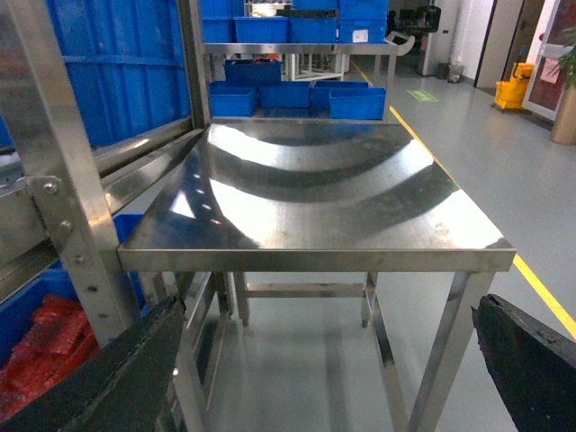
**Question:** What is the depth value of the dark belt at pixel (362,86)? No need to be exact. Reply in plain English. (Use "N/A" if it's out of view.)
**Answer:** N/A

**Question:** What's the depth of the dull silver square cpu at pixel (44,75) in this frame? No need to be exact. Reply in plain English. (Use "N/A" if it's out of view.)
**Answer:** N/A

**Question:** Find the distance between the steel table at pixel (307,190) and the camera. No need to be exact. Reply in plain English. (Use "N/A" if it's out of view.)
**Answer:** Depth: 66 centimetres.

